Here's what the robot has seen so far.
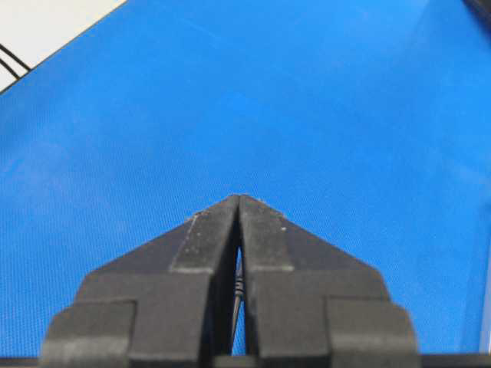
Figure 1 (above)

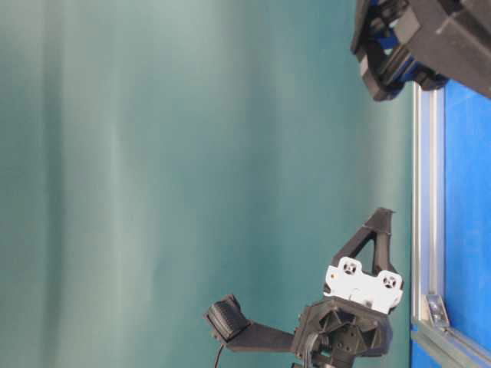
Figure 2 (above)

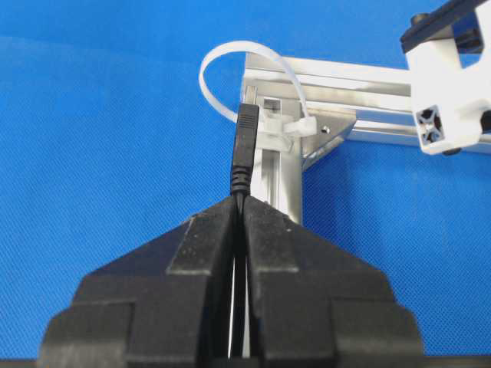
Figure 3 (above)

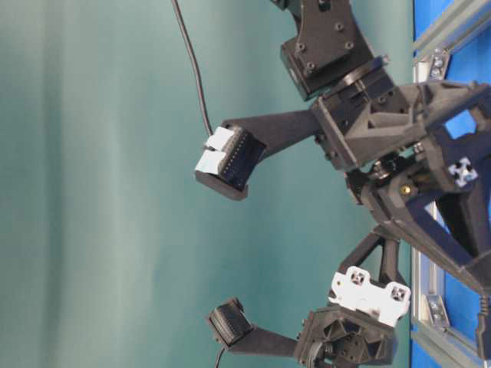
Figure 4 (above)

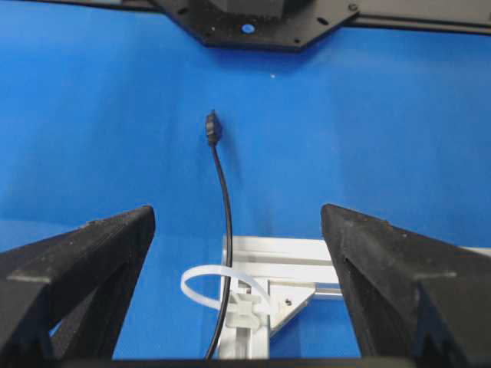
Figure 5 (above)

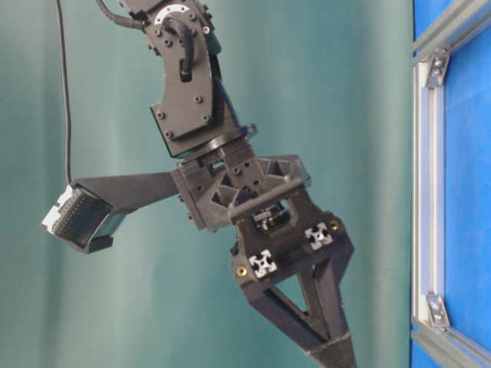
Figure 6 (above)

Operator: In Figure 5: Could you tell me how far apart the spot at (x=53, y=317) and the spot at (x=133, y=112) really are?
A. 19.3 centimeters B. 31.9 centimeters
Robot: B. 31.9 centimeters
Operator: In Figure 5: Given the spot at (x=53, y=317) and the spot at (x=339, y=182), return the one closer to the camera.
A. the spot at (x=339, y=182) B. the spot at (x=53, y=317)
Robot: B. the spot at (x=53, y=317)
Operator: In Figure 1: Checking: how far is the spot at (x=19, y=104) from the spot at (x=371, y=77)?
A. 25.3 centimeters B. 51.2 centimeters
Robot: A. 25.3 centimeters
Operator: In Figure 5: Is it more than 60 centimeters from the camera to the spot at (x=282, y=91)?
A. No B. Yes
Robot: A. No
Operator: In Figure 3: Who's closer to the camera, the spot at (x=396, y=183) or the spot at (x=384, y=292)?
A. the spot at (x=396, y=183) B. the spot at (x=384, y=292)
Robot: B. the spot at (x=384, y=292)
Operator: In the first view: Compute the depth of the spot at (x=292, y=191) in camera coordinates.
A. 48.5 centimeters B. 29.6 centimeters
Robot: B. 29.6 centimeters
